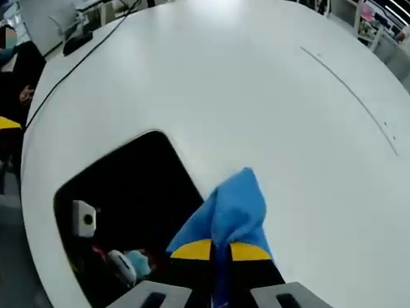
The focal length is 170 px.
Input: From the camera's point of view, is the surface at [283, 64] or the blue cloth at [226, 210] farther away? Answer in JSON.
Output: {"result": "surface at [283, 64]"}
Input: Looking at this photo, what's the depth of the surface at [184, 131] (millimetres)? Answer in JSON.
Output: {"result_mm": 173}
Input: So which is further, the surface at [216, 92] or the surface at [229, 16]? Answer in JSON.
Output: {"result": "surface at [229, 16]"}
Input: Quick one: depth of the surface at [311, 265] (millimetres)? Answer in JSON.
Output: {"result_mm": 112}
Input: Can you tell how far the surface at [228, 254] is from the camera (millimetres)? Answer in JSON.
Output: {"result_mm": 89}
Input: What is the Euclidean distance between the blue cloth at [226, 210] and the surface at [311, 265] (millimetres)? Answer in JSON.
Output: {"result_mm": 109}
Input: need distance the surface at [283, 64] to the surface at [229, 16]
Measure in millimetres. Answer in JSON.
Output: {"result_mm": 230}
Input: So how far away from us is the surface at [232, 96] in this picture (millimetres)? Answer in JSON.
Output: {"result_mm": 195}
